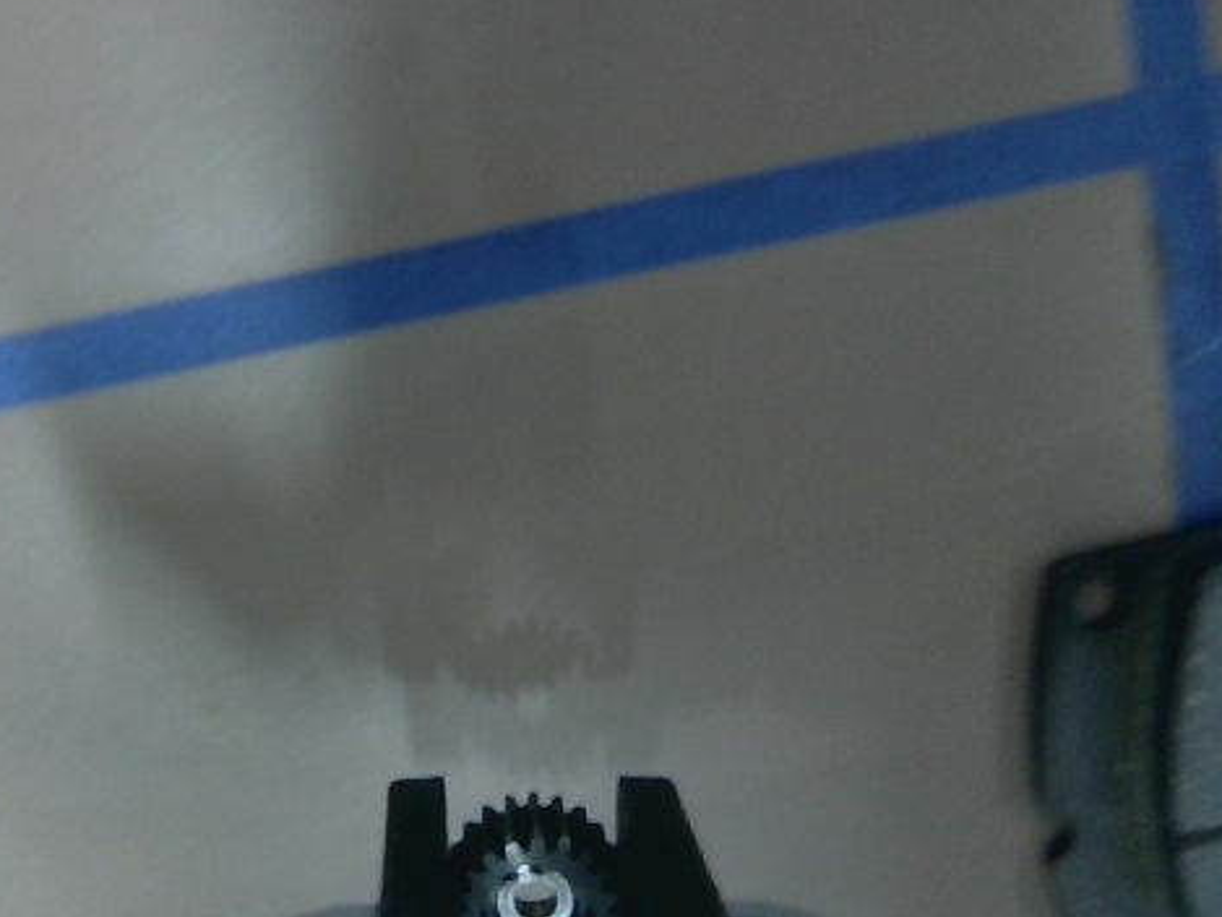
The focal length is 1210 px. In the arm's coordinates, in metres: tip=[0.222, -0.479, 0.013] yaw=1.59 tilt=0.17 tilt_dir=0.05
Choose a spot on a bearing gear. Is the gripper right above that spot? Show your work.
Bearing gear: pixel (535, 905)
Where the gripper would land: (530, 853)
Offset right in the image ≈ 0.000 m
Offset up in the image ≈ -0.001 m
Image right, in the arm's axes = (cos(yaw), sin(yaw)) = (cos(1.59), sin(1.59)) = (-0.019, 1.000)
Image up, in the arm's axes = (-sin(yaw), cos(yaw)) = (-1.000, -0.019)
Move = offset right * image right + offset up * image up = 0.000 * (-0.019, 1.000) + (-0.001) * (-1.000, -0.019) = (0.001, 0.000) m
Target = tip + move = (0.222, -0.479) + (0.001, 0.000) = (0.223, -0.479) m
Length of the move = sqrt(0.001^2 + 0.000^2) = 0.001 m
Lined up (within 0.02 m)? 0.001 < 0.02, so yes
